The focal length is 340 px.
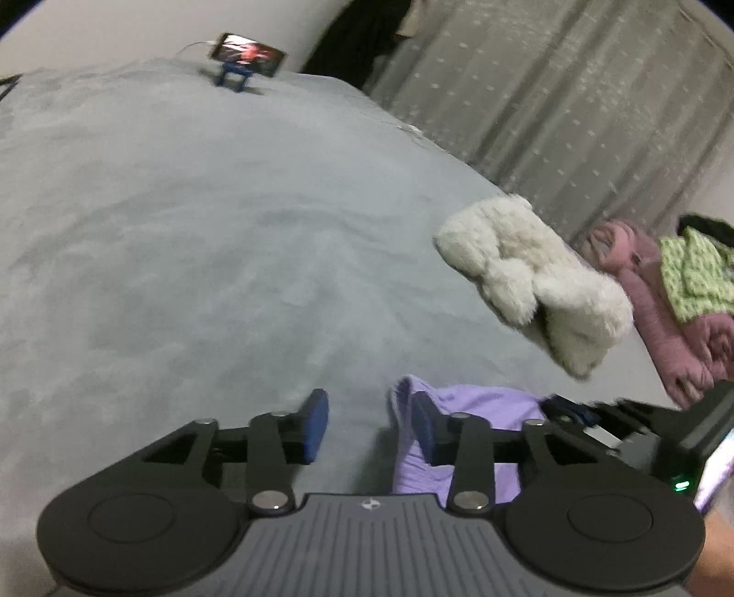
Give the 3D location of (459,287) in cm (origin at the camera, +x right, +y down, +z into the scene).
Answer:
(9.2, -3.1, 34.6)

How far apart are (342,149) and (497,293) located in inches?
13.51

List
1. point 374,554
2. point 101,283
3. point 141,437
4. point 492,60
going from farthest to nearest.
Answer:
point 492,60 > point 101,283 > point 141,437 > point 374,554

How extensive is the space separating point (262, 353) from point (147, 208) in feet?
0.47

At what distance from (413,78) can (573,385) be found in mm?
2222

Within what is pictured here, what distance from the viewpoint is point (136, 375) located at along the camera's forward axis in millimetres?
124

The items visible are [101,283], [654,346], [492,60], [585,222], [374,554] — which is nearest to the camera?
[374,554]

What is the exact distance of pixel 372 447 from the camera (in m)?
0.16

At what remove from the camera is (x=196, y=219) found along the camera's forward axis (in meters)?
0.21

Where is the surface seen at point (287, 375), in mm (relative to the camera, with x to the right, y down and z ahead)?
(-42, 30, 168)

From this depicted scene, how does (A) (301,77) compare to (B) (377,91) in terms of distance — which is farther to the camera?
(B) (377,91)

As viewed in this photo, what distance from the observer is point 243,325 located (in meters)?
0.18

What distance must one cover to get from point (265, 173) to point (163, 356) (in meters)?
0.24

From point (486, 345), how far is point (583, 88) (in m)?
2.27

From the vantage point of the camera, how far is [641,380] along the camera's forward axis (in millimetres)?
545

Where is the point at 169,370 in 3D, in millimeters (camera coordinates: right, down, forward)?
(-92, 24, 136)

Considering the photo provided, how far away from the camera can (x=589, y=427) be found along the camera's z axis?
226mm

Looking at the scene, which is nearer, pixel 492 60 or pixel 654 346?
pixel 654 346

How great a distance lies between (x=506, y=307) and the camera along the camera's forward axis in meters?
0.34

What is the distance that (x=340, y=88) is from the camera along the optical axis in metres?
1.07

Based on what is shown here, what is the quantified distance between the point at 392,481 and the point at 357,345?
8.6 centimetres

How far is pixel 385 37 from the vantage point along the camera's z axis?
1.64 metres

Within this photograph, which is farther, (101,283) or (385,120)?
(385,120)
